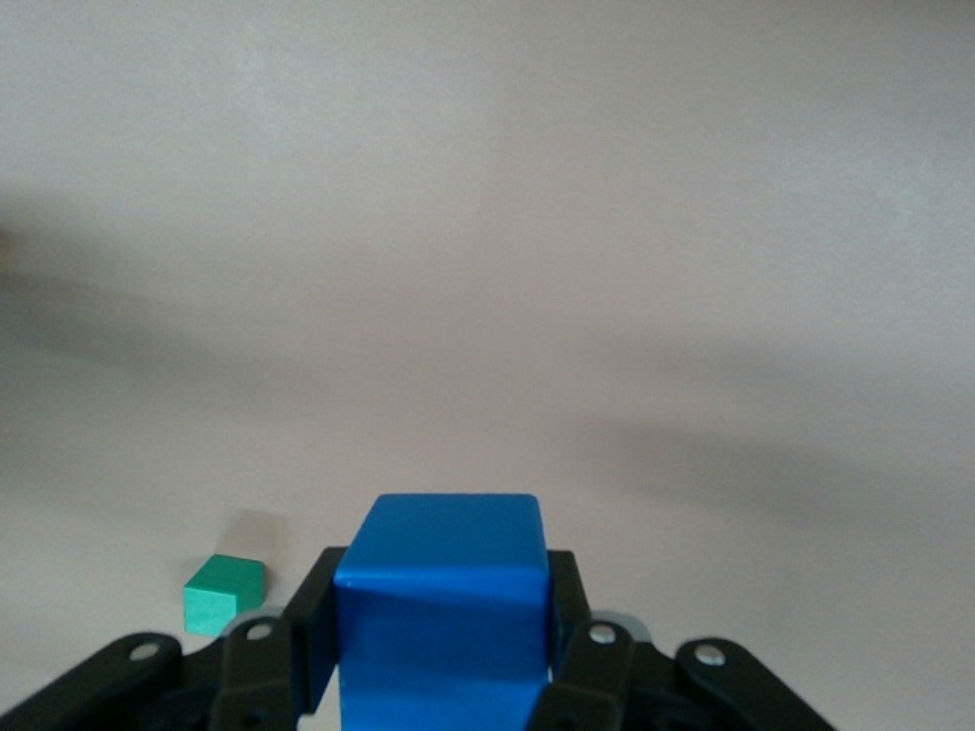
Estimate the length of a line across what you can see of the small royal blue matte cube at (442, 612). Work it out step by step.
True size ≈ 4.8 cm
Edges: (337, 612), (549, 612)
Size in the image = 549 - 337 = 212 px
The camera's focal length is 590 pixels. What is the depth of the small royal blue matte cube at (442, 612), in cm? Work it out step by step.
Distance from the camera = focal length * true size / size in the image = 590 * 4.8 / 212 = 13.4 cm
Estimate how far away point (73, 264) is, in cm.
47.8
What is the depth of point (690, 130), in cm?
41.6
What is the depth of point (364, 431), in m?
0.498
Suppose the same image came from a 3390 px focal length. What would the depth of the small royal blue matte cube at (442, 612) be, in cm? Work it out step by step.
Distance from the camera = focal length * true size / size in the image = 3390 * 4.8 / 212 = 76.8 cm
